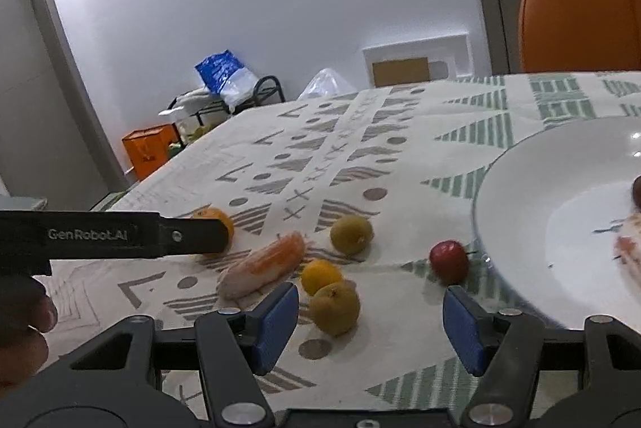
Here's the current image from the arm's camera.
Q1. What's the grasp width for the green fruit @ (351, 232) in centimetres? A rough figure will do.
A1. 3 cm

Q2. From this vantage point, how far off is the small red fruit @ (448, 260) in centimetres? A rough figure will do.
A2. 22 cm

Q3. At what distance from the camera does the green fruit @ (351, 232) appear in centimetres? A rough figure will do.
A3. 27 cm

